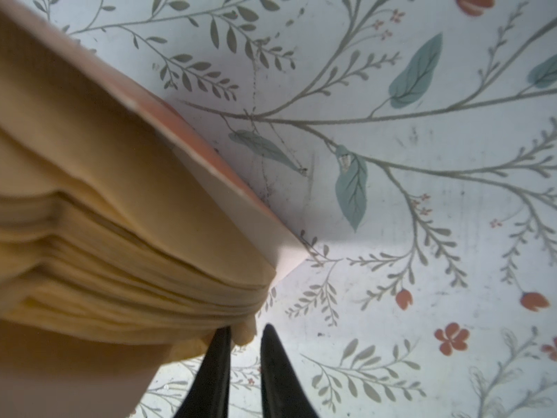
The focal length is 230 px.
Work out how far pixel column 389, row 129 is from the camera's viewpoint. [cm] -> 11.9
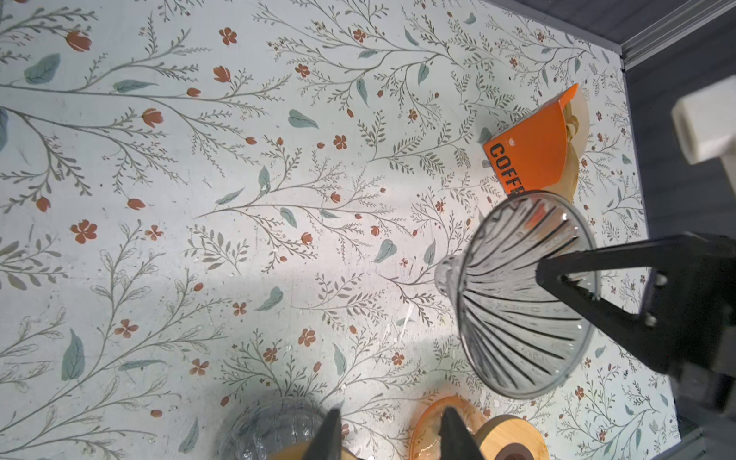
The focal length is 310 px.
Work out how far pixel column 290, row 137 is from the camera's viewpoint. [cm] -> 34.1
